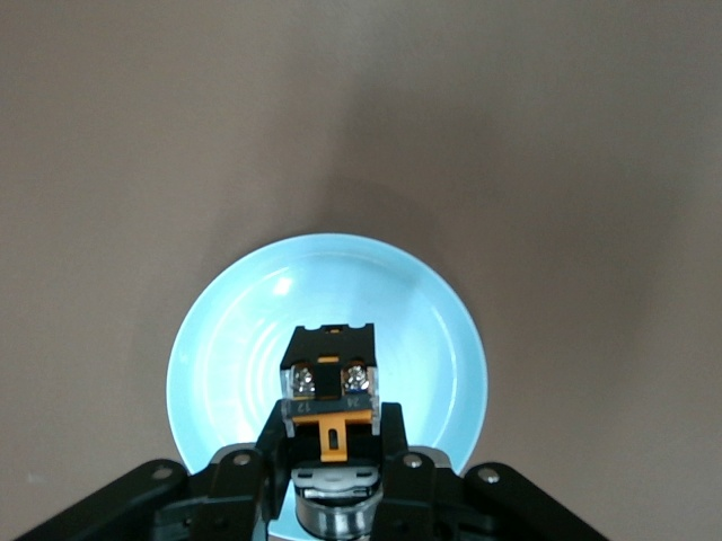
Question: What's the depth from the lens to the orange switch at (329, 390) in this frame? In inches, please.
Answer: 5.1 in

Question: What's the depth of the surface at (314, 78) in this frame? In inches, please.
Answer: 9.9 in

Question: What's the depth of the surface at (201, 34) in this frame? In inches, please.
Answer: 9.6 in

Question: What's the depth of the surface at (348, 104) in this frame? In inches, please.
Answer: 10.0 in

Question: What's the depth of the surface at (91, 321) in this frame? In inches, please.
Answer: 10.0 in

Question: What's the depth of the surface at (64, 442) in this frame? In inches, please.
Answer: 10.3 in

